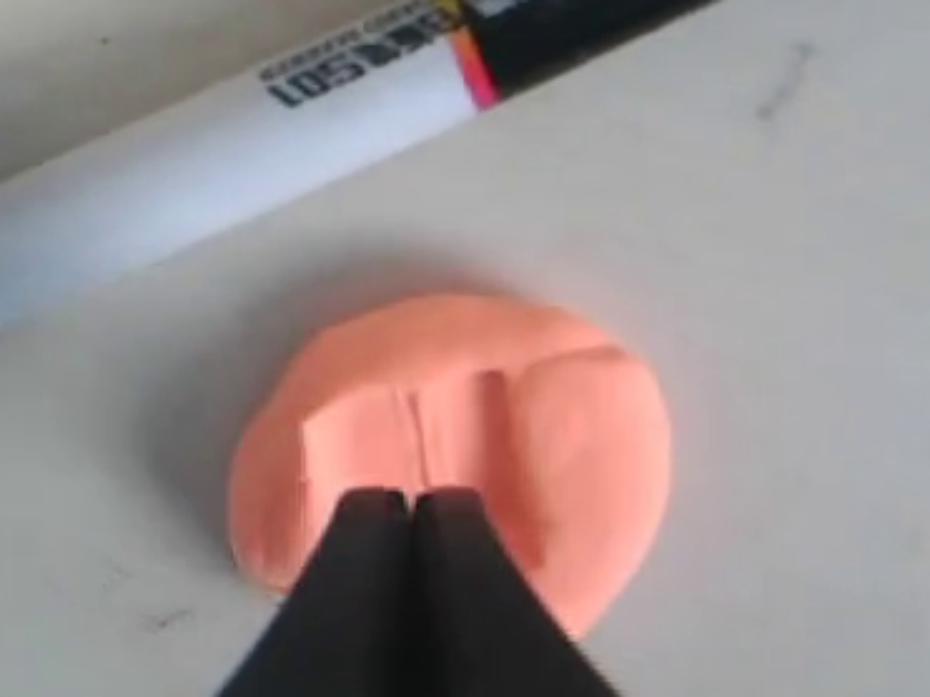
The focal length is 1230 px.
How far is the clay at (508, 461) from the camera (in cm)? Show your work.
Actual size ≈ 5.1 cm
Endpoints: (249, 423), (671, 485)
Size in the image = √((671 - 249)² + (485 - 423)²) = 427 px
Depth = focal length · actual size / size in the image = 1230 · 5.1 / 427 = 14.7 cm
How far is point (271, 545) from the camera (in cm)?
14.5
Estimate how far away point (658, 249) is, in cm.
15.2
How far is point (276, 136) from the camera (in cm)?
13.6
